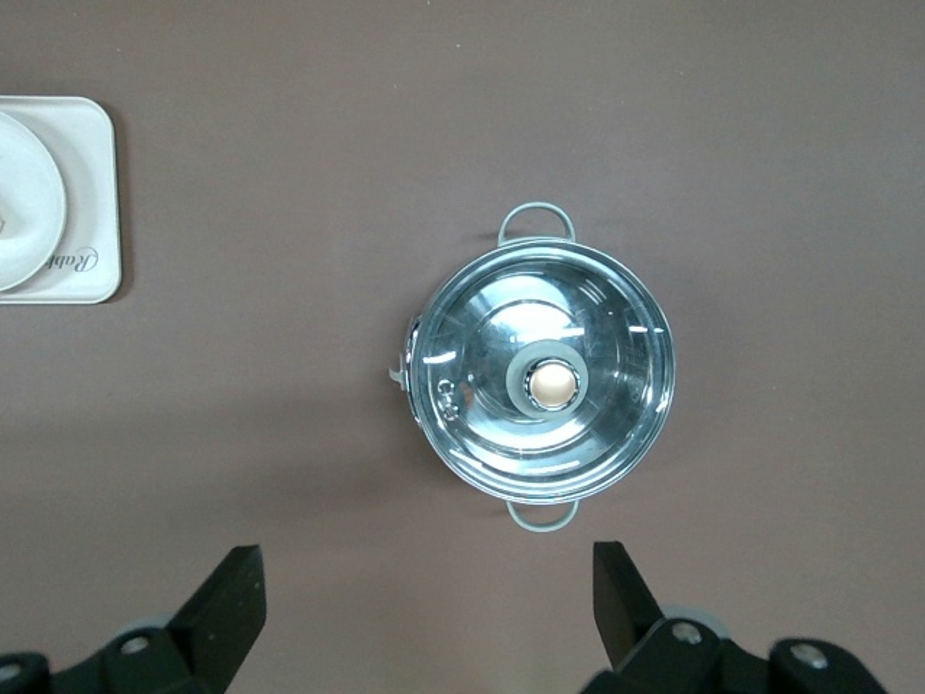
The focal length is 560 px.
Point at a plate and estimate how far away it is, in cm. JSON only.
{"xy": [33, 201], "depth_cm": 60.3}
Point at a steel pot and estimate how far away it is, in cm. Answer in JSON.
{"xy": [535, 372], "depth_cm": 46.1}
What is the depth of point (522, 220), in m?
0.623
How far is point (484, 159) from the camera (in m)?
0.615
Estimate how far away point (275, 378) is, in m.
0.633
